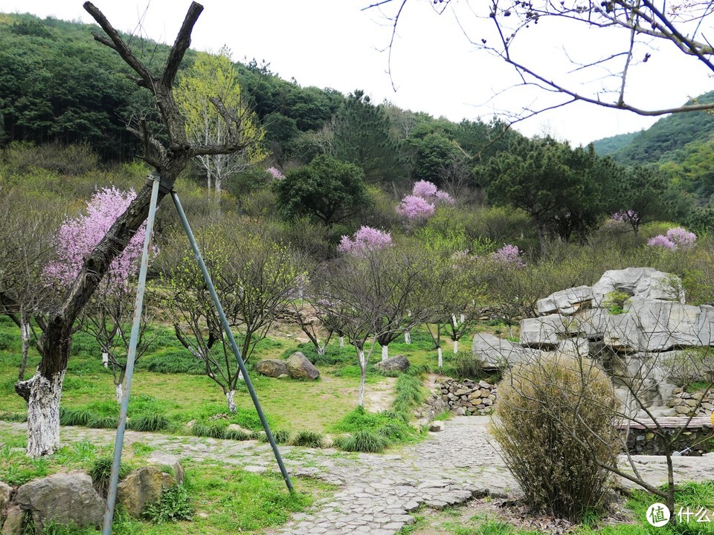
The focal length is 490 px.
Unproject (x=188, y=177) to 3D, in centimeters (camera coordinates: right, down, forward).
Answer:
(-1232, -662, 3634)

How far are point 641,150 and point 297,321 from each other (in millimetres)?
43388

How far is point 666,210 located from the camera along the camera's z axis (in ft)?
111

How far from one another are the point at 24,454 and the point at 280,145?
42.6 meters

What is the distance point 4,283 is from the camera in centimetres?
1071

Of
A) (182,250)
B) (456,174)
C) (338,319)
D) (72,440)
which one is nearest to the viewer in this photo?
(72,440)

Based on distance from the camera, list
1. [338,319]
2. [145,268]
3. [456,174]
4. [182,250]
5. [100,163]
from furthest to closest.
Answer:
[456,174], [100,163], [338,319], [182,250], [145,268]

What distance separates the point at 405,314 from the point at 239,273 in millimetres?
11541

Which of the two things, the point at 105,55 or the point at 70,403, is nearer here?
the point at 70,403

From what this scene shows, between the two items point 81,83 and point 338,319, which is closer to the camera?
point 338,319

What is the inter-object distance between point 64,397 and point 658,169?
45.1m

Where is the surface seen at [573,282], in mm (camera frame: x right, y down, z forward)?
(10144, 714, 22761)

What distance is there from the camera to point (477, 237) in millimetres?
32715

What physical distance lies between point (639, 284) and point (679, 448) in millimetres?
8594

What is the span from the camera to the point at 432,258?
2179cm

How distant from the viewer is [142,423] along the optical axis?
10646 mm

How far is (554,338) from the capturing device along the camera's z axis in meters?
18.0

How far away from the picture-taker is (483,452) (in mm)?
9829

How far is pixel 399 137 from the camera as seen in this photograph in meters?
54.6

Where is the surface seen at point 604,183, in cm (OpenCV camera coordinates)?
(1624, -550, 3179)

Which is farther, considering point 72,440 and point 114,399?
point 114,399

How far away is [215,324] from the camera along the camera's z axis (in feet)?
41.4

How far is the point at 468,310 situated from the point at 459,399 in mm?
7671
